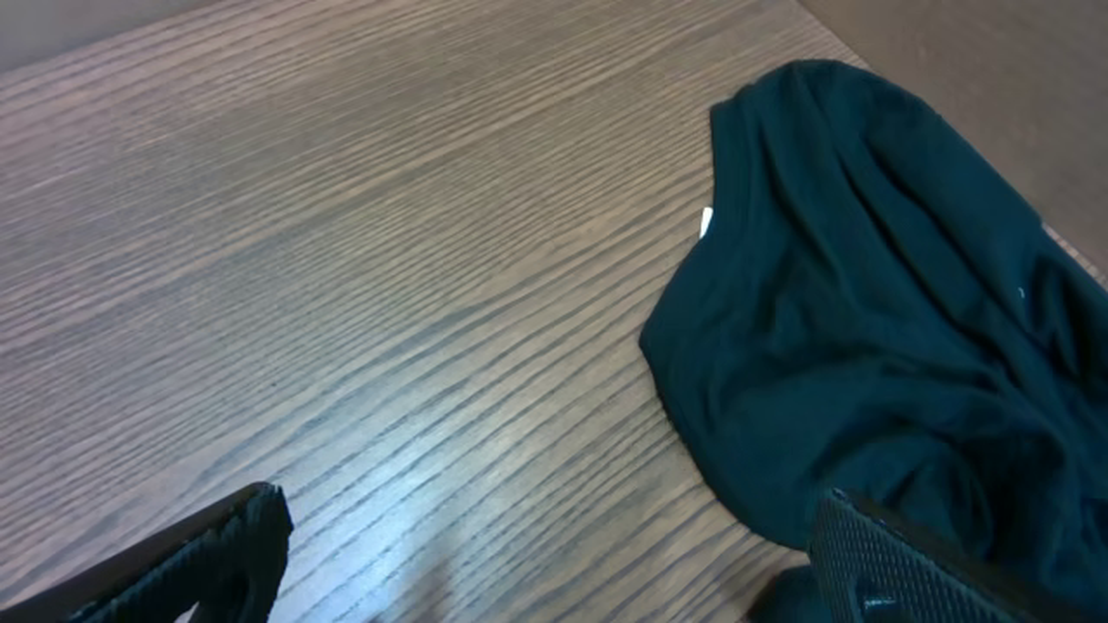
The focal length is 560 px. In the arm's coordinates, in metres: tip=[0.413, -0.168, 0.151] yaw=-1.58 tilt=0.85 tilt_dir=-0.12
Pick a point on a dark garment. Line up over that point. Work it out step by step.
Dark garment: at (875, 334)
Spot straight below the gripper: (502, 537)
Error right in the image ~ 0.178 m
Error up in the image ~ 0.094 m
Image right, in the arm's axes = (cos(yaw), sin(yaw)) = (cos(-1.58), sin(-1.58)) = (-0.009, -1.000)
Image up, in the arm's axes = (-sin(yaw), cos(yaw)) = (1.000, -0.009)
Move = error right * image right + error up * image up = 0.178 * (-0.009, -1.000) + 0.094 * (1.000, -0.009) = (0.092, -0.179) m
New position = tip + move = (0.413, -0.168) + (0.092, -0.179) = (0.505, -0.347) m
Length of the move = sqrt(0.092**2 + (-0.179)**2) = 0.201 m
Lined up to begin with (within 0.02 m)? 0.201 >= 0.02, so no
